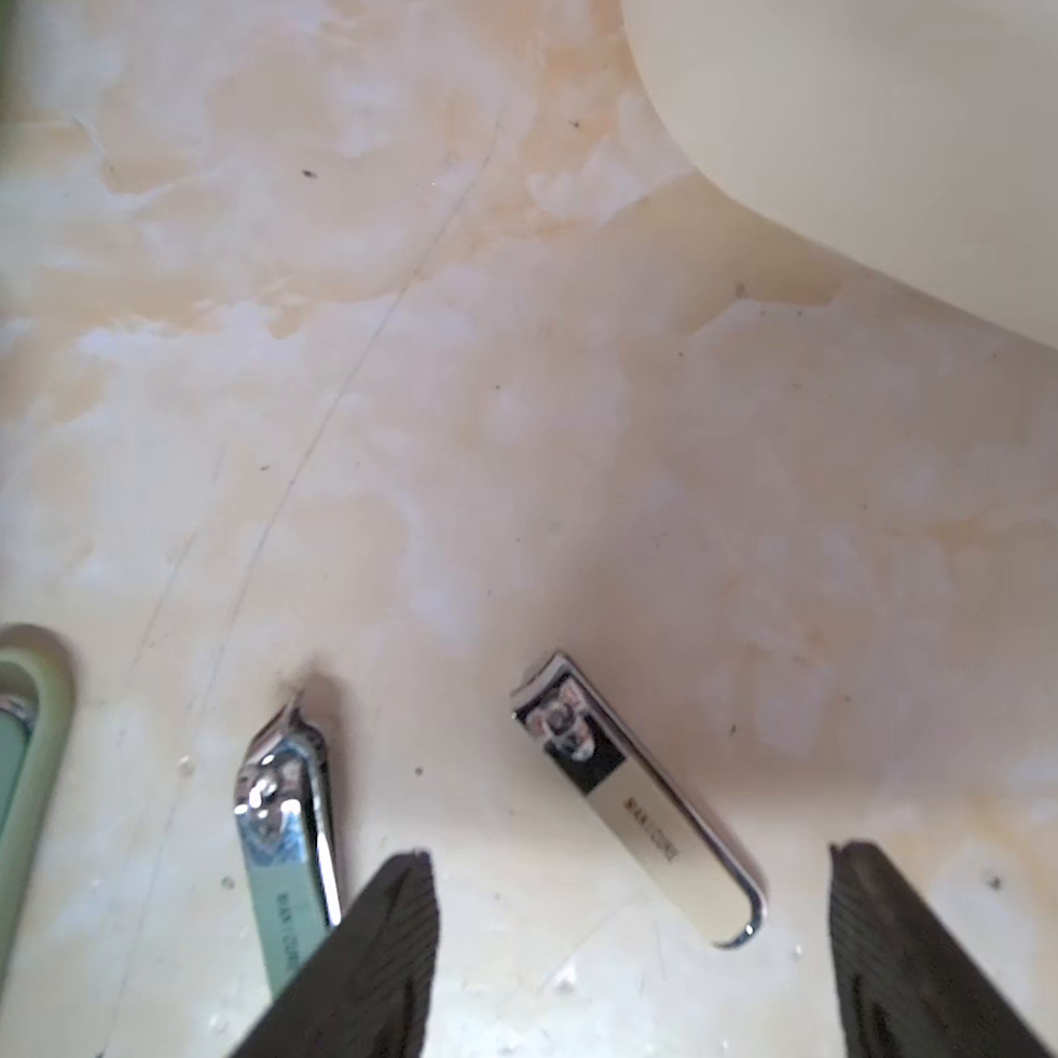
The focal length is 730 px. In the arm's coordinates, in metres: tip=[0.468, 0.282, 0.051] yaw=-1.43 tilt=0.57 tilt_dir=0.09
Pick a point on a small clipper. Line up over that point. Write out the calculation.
Small clipper: pixel (569, 720)
Spot straight below the gripper: (612, 828)
Gap right in the picture ≈ -0.009 m
Gap up in the picture ≈ 0.018 m
Picture right, in the arm's axes = (cos(yaw), sin(yaw)) = (cos(-1.43), sin(-1.43)) = (0.140, -0.990)
Picture up, in the arm's axes = (-sin(yaw), cos(yaw)) = (0.990, 0.140)
Move = gap right × picture right + gap up × picture up = -0.009 × (0.140, -0.990) + 0.018 × (0.990, 0.140) = (0.017, 0.011) m
Target = tip + move = (0.468, 0.282) + (0.017, 0.011) = (0.485, 0.293) m
Length of the move = √(0.017² + 0.011²) = 0.02025 m
Lined up already (within 0.02 m)? 0.02025 ≥ 0.02, so no
